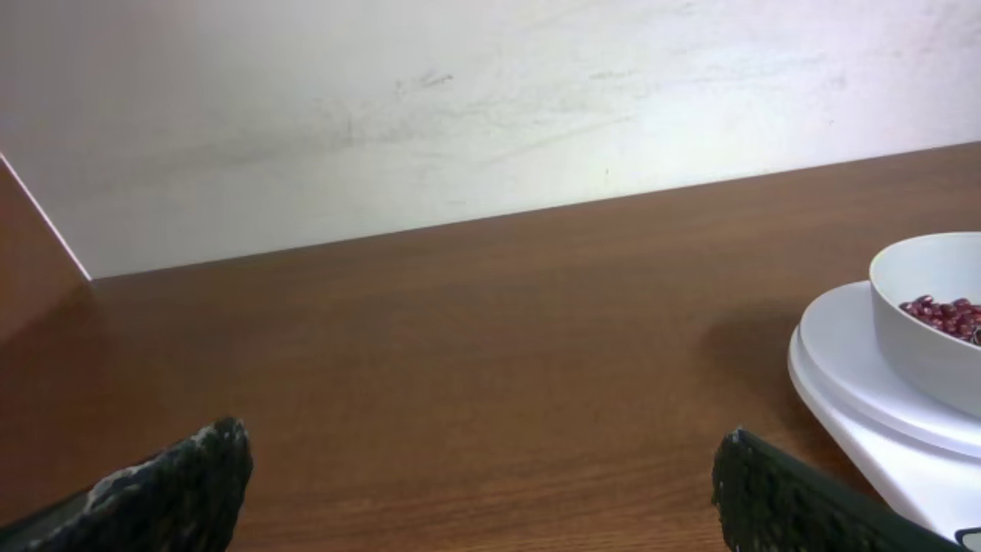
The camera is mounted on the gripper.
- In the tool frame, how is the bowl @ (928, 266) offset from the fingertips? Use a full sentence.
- The TCP reaches the bowl @ (928, 266) after a tool-frame translation of 25.6 cm to the right, 4.9 cm down and 19.2 cm forward.
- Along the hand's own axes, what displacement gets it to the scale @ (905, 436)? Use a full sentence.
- Using the gripper's own axes, the move from the fingertips to the scale @ (905, 436) is 20.4 cm to the right, 10.5 cm down and 11.3 cm forward.
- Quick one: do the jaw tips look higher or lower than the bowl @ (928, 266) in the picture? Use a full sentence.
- The jaw tips are lower in the picture.
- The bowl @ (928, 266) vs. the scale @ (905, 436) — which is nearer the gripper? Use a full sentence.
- Looking at the bowl and the scale, the one closer to the robot's fingers is the scale.
